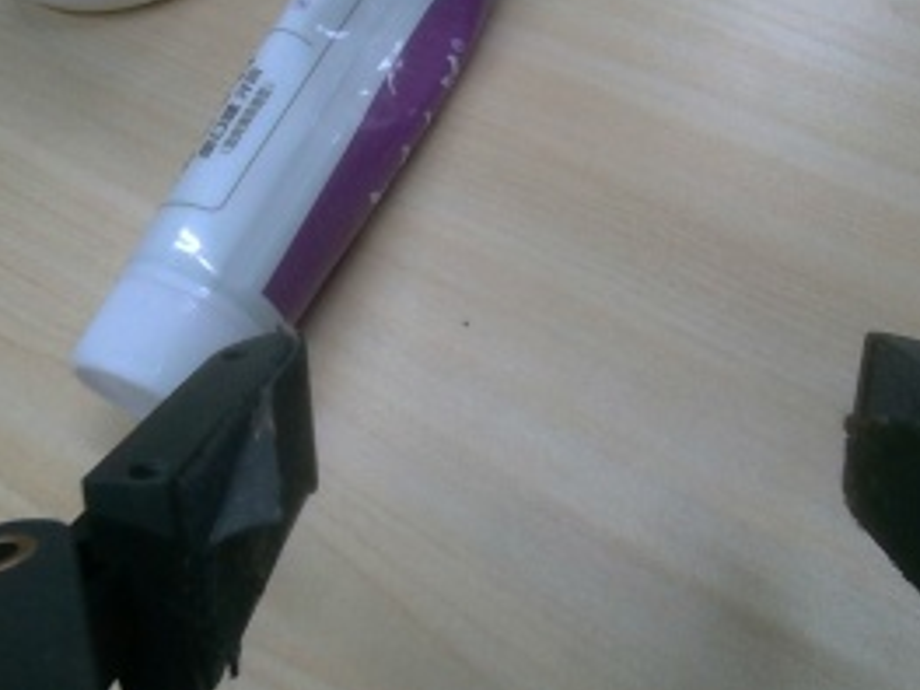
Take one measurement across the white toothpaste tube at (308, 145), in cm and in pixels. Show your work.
Real span ≈ 3.3 cm
Opposite edges: (232, 96), (382, 193)
Span in pixels = sqrt((382 - 232)^2 + (193 - 96)^2) = 179 px
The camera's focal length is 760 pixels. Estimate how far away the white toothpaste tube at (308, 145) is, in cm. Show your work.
Distance = focal length * real span / span in pixels = 760 * 3.3 / 179 = 14.0 cm
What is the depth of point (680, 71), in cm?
18.5
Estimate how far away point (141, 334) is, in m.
0.121
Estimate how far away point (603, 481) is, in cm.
13.6
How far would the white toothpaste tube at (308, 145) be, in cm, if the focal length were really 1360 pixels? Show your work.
Distance = focal length * real span / span in pixels = 1360 * 3.3 / 179 = 25.1 cm
